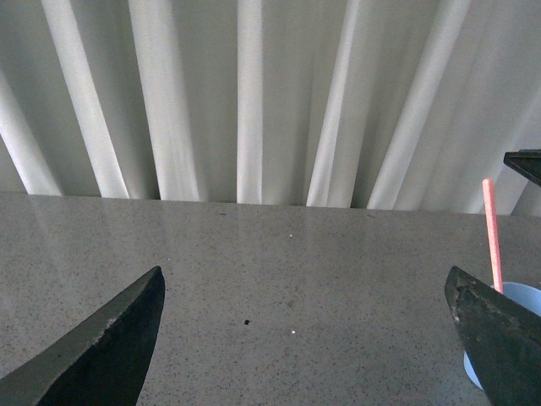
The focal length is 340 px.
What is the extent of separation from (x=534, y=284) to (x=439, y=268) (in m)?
0.13

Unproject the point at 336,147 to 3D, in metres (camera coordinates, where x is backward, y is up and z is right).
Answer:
(-0.570, 0.102, 0.113)

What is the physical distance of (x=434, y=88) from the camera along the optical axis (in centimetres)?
50.6

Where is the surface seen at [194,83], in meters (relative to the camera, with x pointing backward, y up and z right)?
(-0.541, 0.200, -0.121)

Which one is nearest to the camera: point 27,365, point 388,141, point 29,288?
point 27,365

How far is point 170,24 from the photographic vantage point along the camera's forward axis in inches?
18.74

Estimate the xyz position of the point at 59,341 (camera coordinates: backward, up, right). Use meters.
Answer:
(-0.068, -0.027, -0.043)

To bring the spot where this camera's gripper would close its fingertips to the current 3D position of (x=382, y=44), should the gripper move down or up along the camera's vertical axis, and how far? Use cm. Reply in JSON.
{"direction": "up", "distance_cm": 26.1}

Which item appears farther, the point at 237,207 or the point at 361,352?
the point at 237,207

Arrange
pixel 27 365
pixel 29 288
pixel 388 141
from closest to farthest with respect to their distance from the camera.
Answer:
pixel 27 365, pixel 29 288, pixel 388 141

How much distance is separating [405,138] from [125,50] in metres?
0.47

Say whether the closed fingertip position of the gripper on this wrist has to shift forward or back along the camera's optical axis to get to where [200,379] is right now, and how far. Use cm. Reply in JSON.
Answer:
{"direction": "forward", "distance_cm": 25.4}

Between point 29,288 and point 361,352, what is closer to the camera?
point 361,352

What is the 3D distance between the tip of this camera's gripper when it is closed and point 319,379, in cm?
30.8

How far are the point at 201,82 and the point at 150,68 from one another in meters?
0.08

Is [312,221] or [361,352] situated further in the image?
[312,221]

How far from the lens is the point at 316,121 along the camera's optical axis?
1.924ft

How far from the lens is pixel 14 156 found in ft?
2.02

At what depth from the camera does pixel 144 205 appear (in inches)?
25.37

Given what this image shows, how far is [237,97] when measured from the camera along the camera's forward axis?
52.9 centimetres

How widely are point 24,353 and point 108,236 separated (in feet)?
0.71

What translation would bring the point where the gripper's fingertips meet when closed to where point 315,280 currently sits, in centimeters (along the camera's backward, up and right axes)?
(-38.3, -8.3, 5.7)

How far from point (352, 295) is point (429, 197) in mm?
317

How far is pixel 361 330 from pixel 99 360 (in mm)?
396

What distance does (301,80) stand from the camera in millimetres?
546

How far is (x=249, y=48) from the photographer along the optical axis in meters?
0.48

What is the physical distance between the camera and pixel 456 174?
0.64 meters
